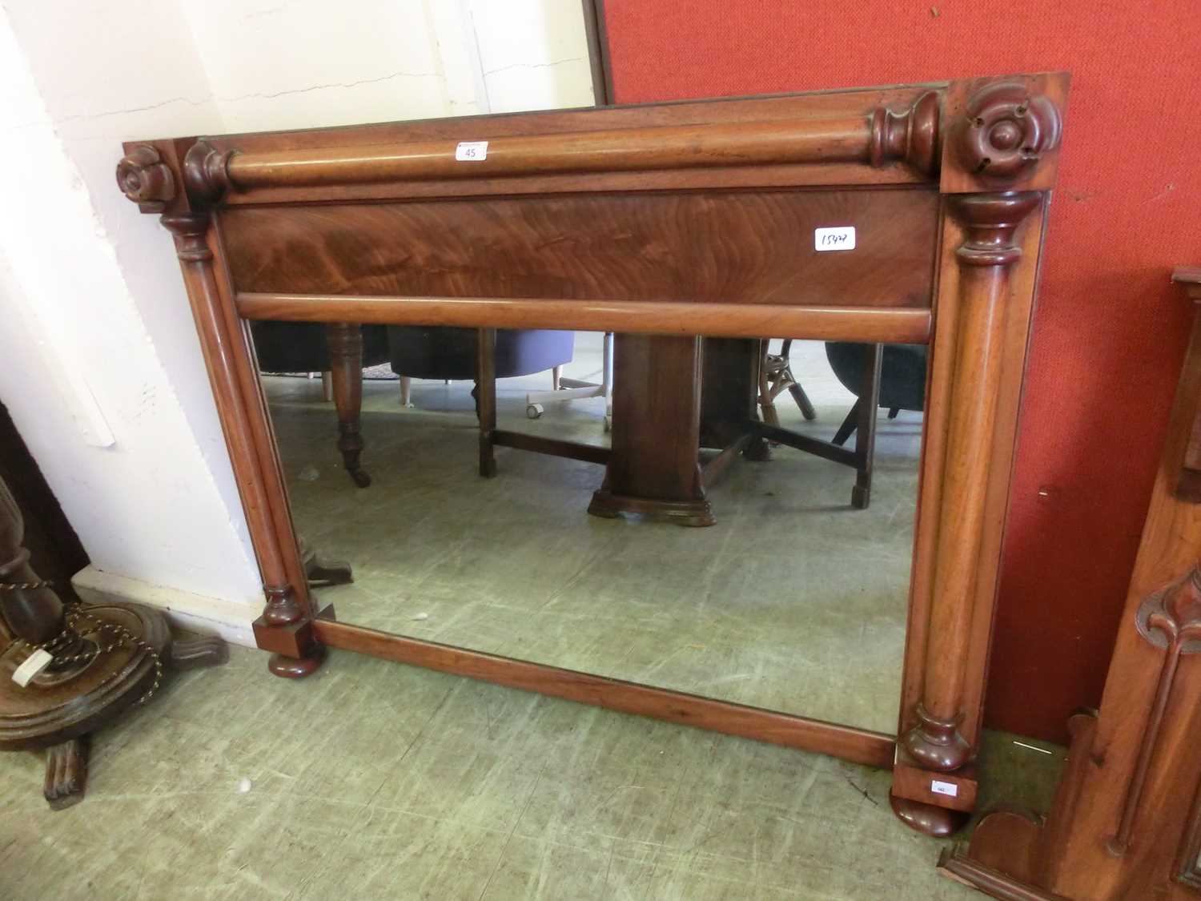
Input: For this image, determine the depth of the turned bun foot @ 929,817. (Unit: inches)
Output: roughly 47.8 inches
Input: Looking at the picture, what's the actual width of the carved rosette @ 1006,131? (Unit: inches)
Output: roughly 3.9 inches
Input: Depth reading at the figured mahogany panel? (Unit: inches)
Output: roughly 43.1 inches
Input: The turned bun foot @ 929,817 is bigger or the figured mahogany panel is bigger?
Output: the figured mahogany panel
